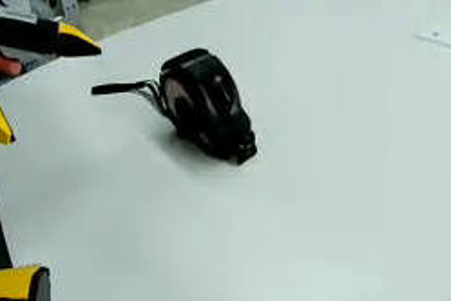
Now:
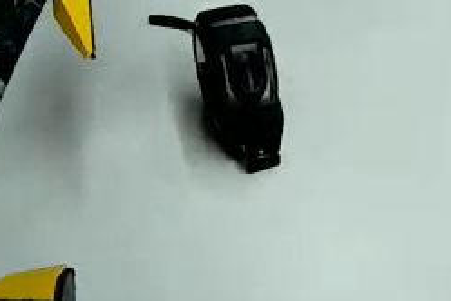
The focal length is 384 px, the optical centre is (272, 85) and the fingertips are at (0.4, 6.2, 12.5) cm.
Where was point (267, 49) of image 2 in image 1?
[226, 72]
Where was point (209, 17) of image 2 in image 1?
[177, 61]
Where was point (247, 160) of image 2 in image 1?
[235, 156]
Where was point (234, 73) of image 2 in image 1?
[214, 95]
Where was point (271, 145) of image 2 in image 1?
[248, 139]
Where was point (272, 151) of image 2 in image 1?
[250, 143]
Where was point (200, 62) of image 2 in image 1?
[174, 100]
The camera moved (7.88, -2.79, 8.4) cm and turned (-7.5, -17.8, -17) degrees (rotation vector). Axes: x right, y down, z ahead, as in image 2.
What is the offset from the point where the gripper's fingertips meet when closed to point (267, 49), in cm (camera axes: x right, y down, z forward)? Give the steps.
Same point in image 1: (226, 72)
Lens distortion: small
Corrected for the turn = (226, 72) rotated by (7.5, 17.8, 17) degrees = (359, 26)
Parallax in x = 359 − 267 = 92 px
Pixels from centre = 359 − 272 = 87 px
Depth = (focal length × move right − pixels from centre × move ahead) / parallax = (384 × 7.88 − 87 × 8.4) / 92 = (3025.92 − 730.8) / 92 = 2295.12 / 92 = 24.9 cm
Right of the camera = (x − centre x) × depth / focal length = (267 − 272) × 24.9 / 384 = -0.3 cm
Down from the camera = (y − centre y) × depth / focal length = (49 − 85) × 24.9 / 384 = -2.3 cm
Offset = (right, down, depth) − fingertips = (-0.3, -2.3, 24.9) − (0.4, 6.2, 12.5) = (-0.7, -8.5, 12.4) cm
Is that point where the fingertips would close? no
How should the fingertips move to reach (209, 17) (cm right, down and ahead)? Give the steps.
Same point in image 1: (177, 61)
Lens distortion: small
Corrected for the turn = (177, 61) rotated by (7.5, 17.8, 17) degrees = (315, 2)
Parallax in x = 315 − 209 = 106 px
Pixels from centre = 315 − 272 = 43 px
Depth = (focal length × move right − pixels from centre × move ahead) / parallax = (384 × 7.88 − 43 × 8.4) / 106 = (3025.92 − 361.2) / 106 = 2664.72 / 106 = 25.1 cm
Right of the camera ≈ -4.2 cm
Down from the camera ≈ -4.6 cm
Offset = (right, down, depth) − fingertips = (-4.2, -4.6, 25.1) − (0.4, 6.2, 12.5) = (-4.6, -10.8, 12.6) cm
Is that point where the fingertips would close? no
